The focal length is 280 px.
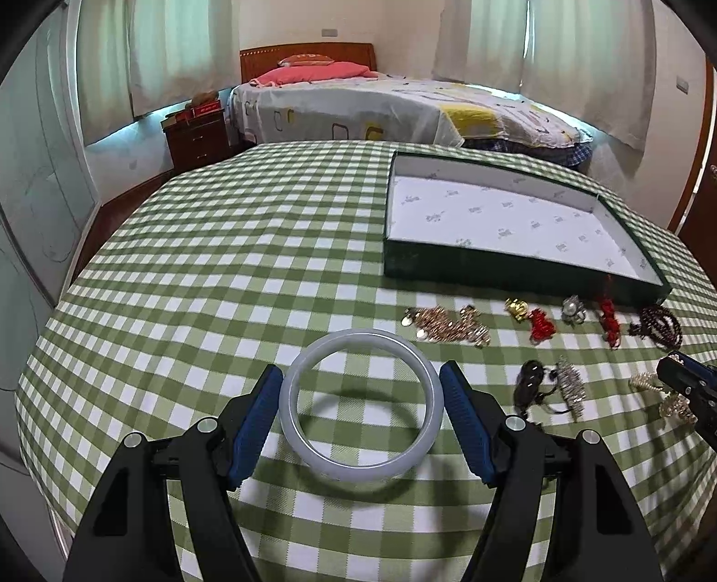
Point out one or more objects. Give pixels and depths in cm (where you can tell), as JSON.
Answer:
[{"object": "pale jade bangle", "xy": [361, 401]}, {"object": "bed", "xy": [381, 110], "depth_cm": 65.4}, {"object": "nightstand", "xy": [198, 133], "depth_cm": 152.7}]

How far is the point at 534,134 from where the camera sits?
0.761 metres

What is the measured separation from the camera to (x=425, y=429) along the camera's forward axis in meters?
0.101

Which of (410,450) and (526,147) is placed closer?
(410,450)

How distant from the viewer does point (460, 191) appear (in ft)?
1.066

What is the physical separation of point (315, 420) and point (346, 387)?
26 millimetres

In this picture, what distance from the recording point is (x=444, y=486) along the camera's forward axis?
0.362ft

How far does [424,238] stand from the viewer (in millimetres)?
250

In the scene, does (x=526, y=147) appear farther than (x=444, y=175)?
Yes

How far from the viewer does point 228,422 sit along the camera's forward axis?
74 millimetres

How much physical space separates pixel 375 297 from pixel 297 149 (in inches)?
15.05

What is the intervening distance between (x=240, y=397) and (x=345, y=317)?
108 mm

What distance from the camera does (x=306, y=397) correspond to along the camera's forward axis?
14.8 cm

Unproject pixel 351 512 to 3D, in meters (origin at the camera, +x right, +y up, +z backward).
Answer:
(-0.004, -0.105, -0.103)

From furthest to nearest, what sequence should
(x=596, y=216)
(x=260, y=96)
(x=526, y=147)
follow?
1. (x=260, y=96)
2. (x=526, y=147)
3. (x=596, y=216)

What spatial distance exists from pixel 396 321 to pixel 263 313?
0.304 ft

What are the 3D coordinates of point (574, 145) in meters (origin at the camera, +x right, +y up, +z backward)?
(1.135, 0.783, -1.003)

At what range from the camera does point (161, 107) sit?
138.0 cm
